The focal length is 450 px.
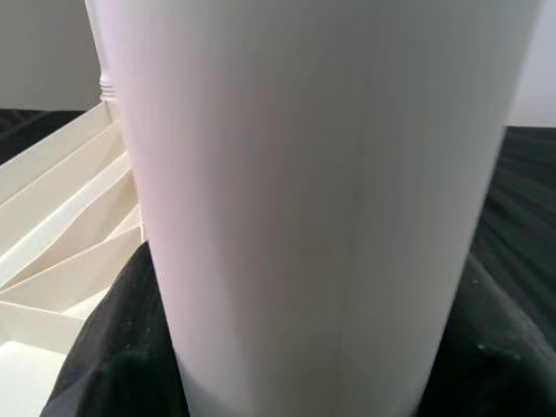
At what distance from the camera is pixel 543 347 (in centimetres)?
6.1

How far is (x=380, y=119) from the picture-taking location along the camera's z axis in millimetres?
47

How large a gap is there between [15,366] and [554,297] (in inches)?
11.05

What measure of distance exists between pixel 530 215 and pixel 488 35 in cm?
32.3

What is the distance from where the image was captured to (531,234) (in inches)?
12.10

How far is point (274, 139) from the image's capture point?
0.047 meters

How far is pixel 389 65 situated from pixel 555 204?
1.148 feet

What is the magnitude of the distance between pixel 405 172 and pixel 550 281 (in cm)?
26.2

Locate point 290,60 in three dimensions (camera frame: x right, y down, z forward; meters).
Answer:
(0.001, -0.014, 0.043)

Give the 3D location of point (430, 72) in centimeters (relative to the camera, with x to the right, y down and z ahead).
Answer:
(1.5, -1.4, 4.6)

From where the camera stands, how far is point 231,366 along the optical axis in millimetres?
56

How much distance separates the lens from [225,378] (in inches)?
2.25

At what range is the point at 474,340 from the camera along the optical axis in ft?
0.193

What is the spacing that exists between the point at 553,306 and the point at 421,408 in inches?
8.77

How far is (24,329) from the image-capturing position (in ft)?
0.735

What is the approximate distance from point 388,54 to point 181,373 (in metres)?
0.049

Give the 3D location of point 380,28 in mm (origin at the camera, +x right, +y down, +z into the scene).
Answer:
(10, -17, 42)

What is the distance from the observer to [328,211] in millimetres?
52
